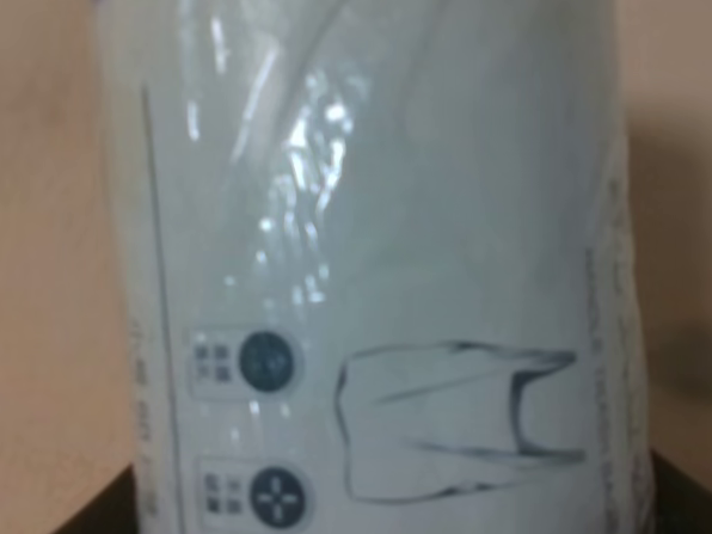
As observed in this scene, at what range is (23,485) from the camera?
0.20 m

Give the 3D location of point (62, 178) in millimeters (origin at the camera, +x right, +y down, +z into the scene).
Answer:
(-82, -25, 206)

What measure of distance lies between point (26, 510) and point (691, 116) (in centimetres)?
20.7

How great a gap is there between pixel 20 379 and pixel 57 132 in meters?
0.07

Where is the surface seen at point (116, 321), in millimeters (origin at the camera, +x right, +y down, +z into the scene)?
(-67, 15, 205)

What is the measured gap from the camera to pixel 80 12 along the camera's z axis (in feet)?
0.68

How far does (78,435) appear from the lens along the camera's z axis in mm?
205

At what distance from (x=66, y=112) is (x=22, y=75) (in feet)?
0.05

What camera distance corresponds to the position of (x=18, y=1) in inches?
8.17

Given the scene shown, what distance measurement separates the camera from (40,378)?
0.674 ft

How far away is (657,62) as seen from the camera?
18.6cm

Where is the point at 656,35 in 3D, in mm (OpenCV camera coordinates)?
(76, -59, 186)

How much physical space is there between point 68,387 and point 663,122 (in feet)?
0.57

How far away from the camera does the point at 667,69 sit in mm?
186

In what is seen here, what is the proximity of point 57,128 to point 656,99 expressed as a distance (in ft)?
0.53

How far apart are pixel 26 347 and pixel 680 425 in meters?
0.18

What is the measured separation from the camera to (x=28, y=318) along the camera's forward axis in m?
0.21

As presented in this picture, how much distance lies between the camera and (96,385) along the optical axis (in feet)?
0.67
